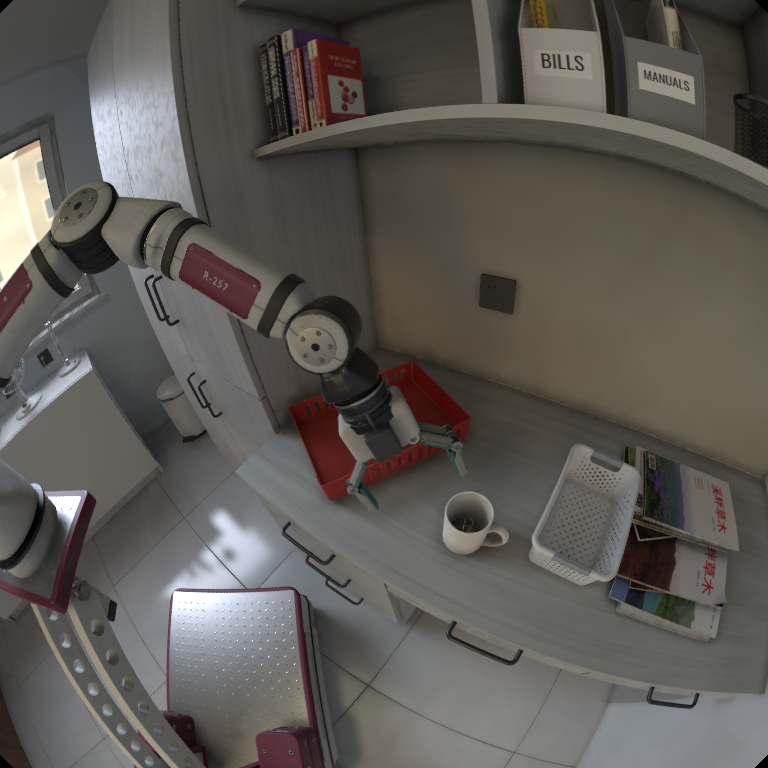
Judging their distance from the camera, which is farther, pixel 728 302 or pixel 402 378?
pixel 402 378

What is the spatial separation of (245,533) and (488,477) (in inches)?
47.96

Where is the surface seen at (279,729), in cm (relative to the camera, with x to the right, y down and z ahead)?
(-28.2, 93.2, 47.0)

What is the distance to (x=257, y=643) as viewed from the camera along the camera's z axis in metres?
0.74

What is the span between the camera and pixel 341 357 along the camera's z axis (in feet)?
1.01

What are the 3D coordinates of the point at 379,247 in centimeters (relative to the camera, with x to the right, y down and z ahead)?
(-1.2, -36.9, 81.7)

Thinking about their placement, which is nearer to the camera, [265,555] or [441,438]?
[441,438]

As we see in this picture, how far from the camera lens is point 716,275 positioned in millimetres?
358

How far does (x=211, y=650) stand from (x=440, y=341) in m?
1.25

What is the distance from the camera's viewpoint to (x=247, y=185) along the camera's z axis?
48.8 cm

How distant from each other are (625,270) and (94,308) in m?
2.36

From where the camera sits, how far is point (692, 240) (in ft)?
1.19

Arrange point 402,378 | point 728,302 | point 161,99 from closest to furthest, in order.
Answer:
point 161,99
point 728,302
point 402,378

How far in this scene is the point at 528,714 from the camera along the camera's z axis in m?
0.60

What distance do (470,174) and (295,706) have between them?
1.46 meters

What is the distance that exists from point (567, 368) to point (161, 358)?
2271mm

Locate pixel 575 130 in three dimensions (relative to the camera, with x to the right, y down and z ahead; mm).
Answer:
(230, -304, 252)

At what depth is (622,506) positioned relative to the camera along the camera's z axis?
46.0 centimetres

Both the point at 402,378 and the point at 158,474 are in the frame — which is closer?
the point at 402,378

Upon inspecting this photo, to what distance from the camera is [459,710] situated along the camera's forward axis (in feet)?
2.20

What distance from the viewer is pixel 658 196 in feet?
1.20

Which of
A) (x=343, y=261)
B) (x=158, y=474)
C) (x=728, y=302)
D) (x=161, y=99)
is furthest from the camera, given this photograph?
(x=158, y=474)

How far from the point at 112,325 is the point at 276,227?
66.62 inches
